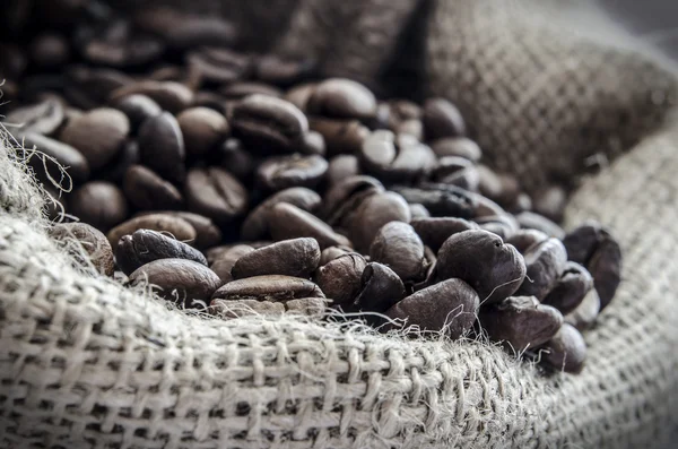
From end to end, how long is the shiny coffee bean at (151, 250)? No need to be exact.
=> 1cm
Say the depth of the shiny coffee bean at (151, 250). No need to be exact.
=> 13cm
